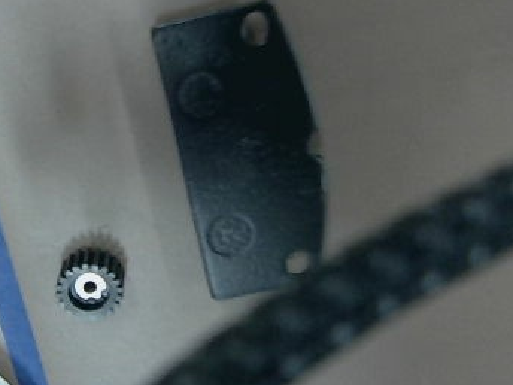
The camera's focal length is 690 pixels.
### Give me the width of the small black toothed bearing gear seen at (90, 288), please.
2.1 cm

